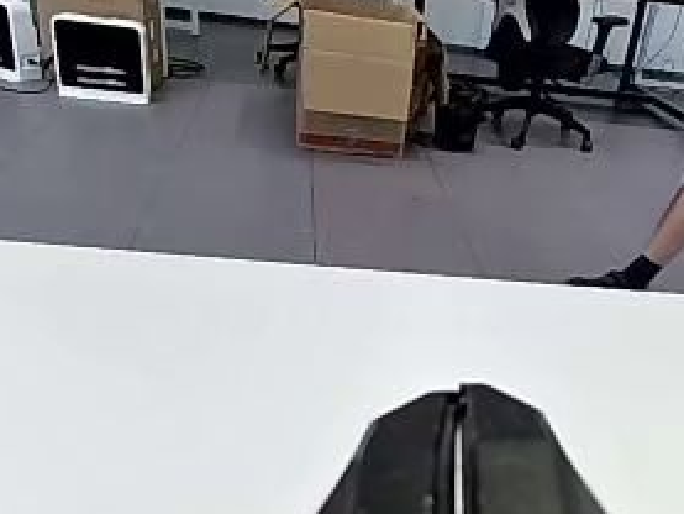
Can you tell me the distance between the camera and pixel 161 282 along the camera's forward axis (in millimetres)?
385

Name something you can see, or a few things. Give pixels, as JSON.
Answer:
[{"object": "grey floor", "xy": [198, 181]}]

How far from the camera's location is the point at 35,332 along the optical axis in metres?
0.338

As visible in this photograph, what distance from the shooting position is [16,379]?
12.28 inches

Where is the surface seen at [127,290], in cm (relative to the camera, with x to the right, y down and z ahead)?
(-9.7, 1.7, 37.5)

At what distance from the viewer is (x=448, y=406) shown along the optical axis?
0.277 ft

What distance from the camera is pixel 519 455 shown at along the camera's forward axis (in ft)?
0.234

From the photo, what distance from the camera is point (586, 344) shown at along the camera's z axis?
0.364m

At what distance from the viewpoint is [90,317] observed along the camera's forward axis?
1.154 feet

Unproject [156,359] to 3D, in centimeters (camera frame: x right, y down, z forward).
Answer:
(-7.4, 4.3, 32.5)

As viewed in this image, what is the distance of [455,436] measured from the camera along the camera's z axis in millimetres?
81
